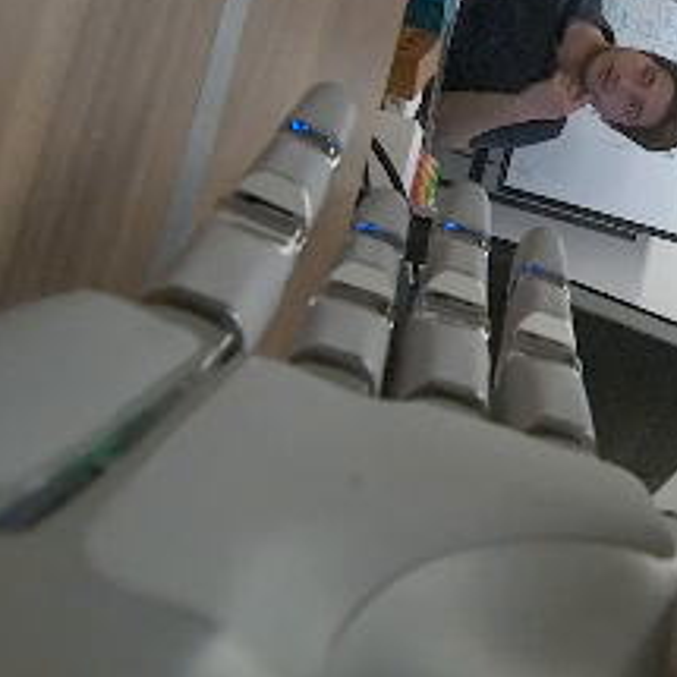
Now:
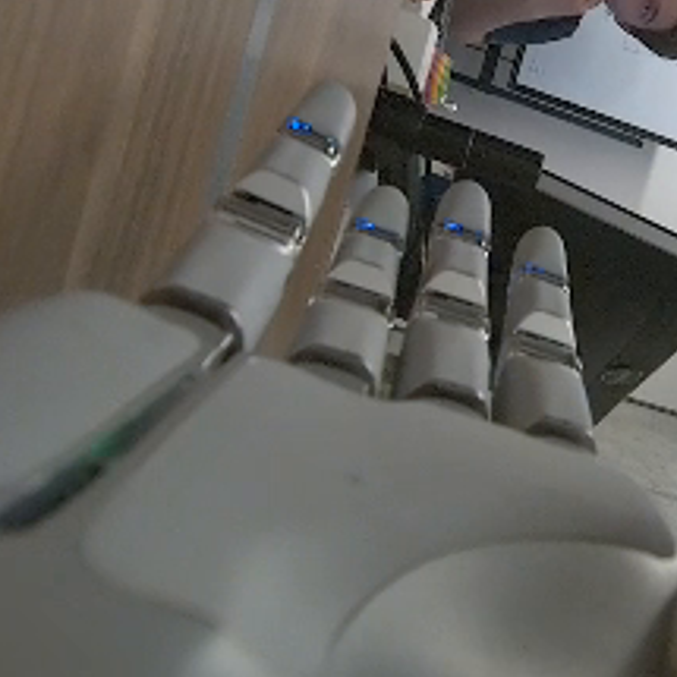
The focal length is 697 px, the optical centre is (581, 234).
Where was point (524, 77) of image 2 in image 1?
[512, 179]
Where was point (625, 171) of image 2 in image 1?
[619, 266]
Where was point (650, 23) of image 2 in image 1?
[636, 120]
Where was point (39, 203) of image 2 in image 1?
out of view
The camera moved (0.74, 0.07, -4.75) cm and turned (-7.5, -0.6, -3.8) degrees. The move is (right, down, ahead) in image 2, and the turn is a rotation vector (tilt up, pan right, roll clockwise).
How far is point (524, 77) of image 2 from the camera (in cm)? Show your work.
Match in image 1: (512, 179)
Lens distortion: small, but non-square pixels can throw off triangulation
Depth ~ 199.1 cm
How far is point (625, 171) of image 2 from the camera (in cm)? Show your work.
Match in image 1: (619, 266)
Lens distortion: small
With the camera's turn undone = (619, 266) rotated by (7.5, 0.6, 3.8) degrees = (627, 177)
Shift in y = 177 - 171 = 6 px, too small to triangulate
Depth ~ 219.9 cm
